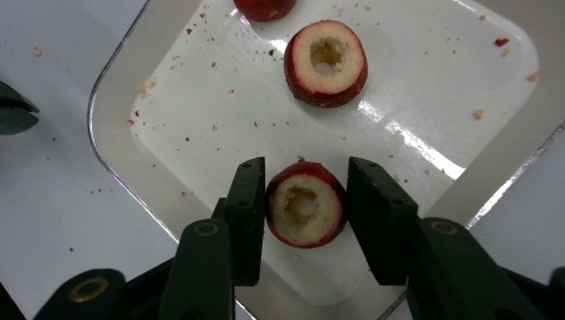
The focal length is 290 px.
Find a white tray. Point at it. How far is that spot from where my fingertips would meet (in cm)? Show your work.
Where the fingertips would meet: pixel (304, 182), depth ≈ 11.2 cm
White tray: pixel (196, 110), depth ≈ 13.4 cm
Forward = object depth − fingertip depth = 13.4 − 11.2 = 2.2 cm
Right of the fingertips ≈ -4.8 cm
Down from the fingertips ≈ -3.2 cm
Straight-line distance = √(forward² + right² + down²) = √(2.2² + (-4.8)² + (-3.2)²) = 6.2 cm
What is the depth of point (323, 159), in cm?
11.8
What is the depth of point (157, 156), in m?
0.139
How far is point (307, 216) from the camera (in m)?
0.088
